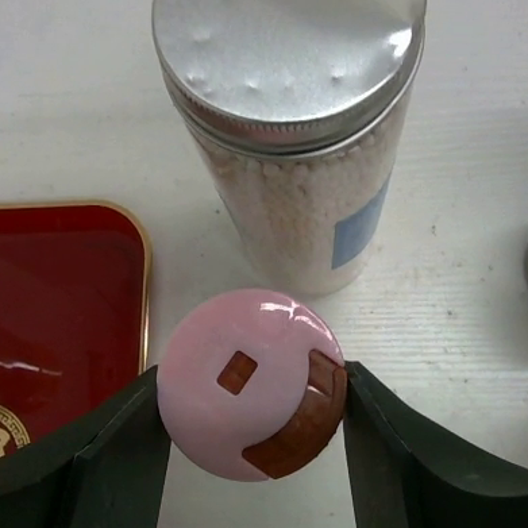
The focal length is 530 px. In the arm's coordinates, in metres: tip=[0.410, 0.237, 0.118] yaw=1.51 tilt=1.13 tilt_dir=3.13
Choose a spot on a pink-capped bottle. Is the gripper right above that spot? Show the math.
Pink-capped bottle: at (232, 431)
Spot straight below the gripper: (257, 376)
Error right in the picture ≈ -0.002 m
Error up in the picture ≈ -0.016 m
Picture right, in the arm's axes = (cos(yaw), sin(yaw)) = (cos(1.51), sin(1.51)) = (0.061, 0.998)
Picture up, in the arm's axes = (-sin(yaw), cos(yaw)) = (-0.998, 0.061)
Move = error right · picture right + error up · picture up = -0.002 · (0.061, 0.998) + (-0.016) · (-0.998, 0.061) = (0.016, -0.003) m
Target = tip + move = (0.410, 0.237) + (0.016, -0.003) = (0.426, 0.234) m
Length of the move = √(0.016² + (-0.003)²) = 0.016 m
Lined up (within 0.02 m)? 0.016 < 0.02, so yes
